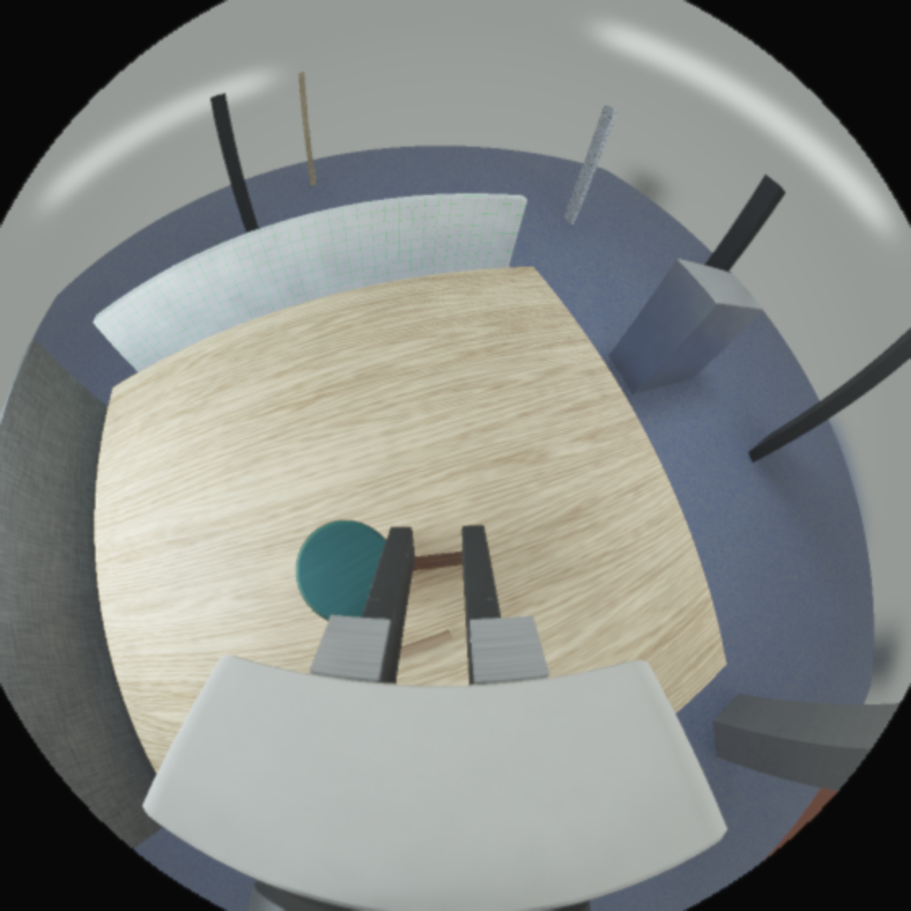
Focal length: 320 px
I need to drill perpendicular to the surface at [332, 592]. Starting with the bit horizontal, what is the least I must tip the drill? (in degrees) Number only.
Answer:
90
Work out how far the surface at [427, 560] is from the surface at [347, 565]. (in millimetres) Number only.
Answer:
109
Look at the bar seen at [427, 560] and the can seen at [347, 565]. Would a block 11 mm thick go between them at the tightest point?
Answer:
No
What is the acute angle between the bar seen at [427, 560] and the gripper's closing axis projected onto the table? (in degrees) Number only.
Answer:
7
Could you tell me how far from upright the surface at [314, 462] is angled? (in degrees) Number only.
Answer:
90
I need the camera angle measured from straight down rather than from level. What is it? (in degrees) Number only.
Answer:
23
